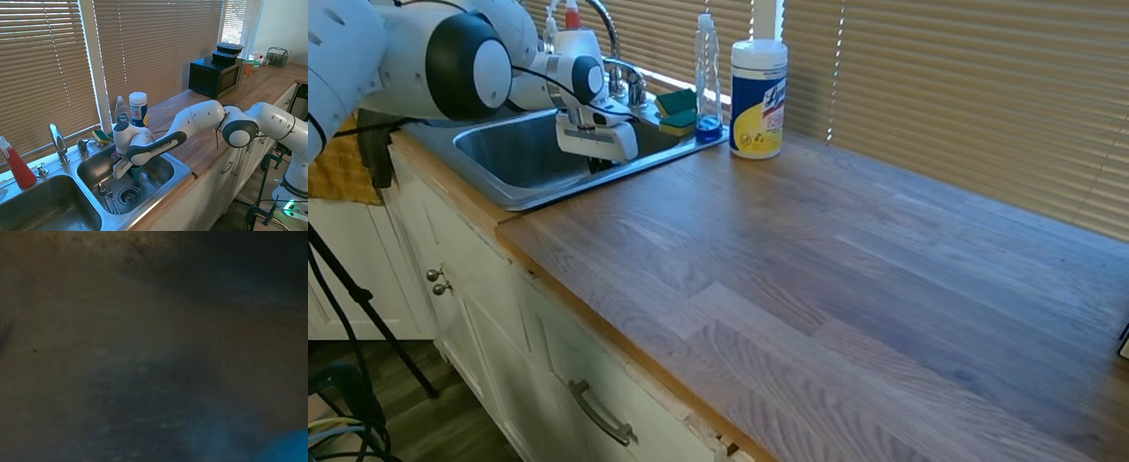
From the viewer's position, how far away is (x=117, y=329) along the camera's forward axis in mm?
198

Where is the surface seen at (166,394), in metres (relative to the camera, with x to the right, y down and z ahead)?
(0.005, 0.019, 0.195)

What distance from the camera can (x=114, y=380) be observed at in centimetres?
19.4

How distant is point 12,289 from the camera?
7.68 inches

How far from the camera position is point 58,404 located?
18.9 centimetres

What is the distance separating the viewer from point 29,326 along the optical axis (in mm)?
193

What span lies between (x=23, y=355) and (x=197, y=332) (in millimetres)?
70

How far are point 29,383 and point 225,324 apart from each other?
0.082 meters

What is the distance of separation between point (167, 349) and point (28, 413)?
0.198 ft

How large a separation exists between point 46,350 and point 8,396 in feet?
0.075

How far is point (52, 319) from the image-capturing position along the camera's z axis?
0.195m

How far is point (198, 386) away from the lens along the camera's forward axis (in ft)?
0.648

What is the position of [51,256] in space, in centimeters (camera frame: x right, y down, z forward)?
(-4.1, -3.6, 20.0)

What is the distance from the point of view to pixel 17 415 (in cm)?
18.6

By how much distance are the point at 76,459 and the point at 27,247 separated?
3.40 inches

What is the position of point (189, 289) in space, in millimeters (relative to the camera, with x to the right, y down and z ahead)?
(14, -23, 204)

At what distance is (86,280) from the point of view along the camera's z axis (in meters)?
0.200
